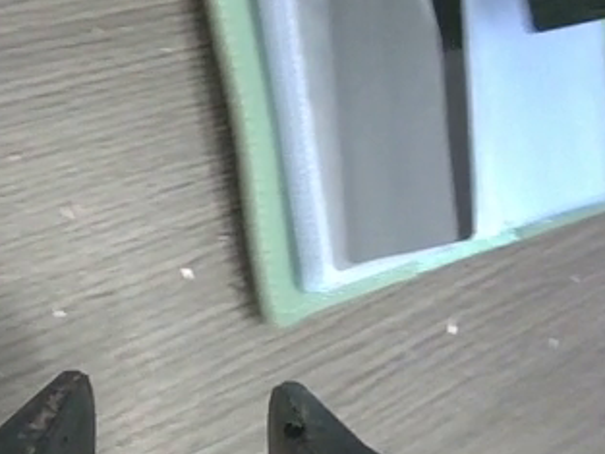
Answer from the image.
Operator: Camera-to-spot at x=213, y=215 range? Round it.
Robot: 21 cm.
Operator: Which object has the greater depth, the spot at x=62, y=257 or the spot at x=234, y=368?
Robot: The spot at x=234, y=368.
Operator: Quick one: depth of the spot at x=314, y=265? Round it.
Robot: 21 cm.
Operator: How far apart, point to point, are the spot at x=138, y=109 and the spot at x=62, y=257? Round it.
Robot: 4 cm.
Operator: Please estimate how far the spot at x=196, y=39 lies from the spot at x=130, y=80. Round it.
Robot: 2 cm.
